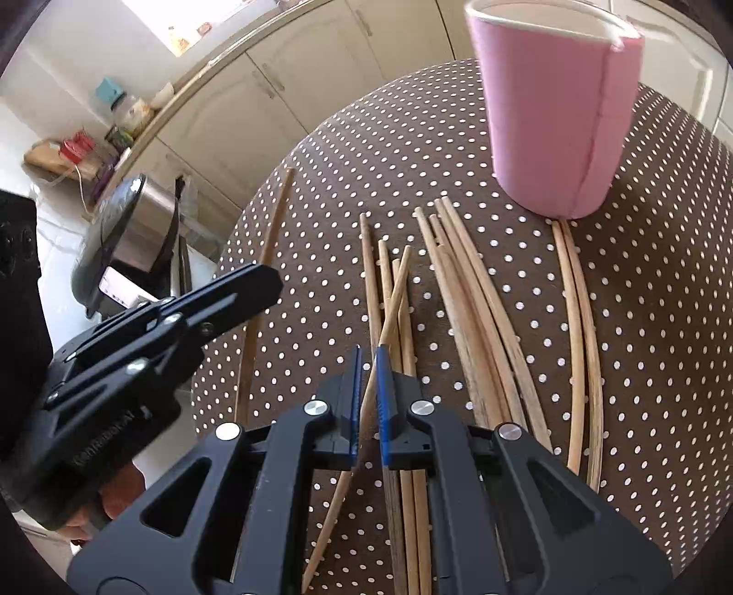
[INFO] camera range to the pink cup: 3.3 in
